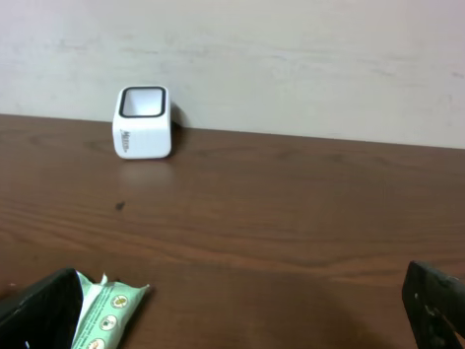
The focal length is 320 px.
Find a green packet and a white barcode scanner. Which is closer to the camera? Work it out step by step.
Green packet: at (111, 301), depth: about 25.4 cm
White barcode scanner: at (142, 122), depth: about 48.6 cm
Compare the depths: 25.4 < 48.6
Closer to the camera: green packet
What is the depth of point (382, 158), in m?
0.542
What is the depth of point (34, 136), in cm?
57.9
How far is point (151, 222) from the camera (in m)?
0.381
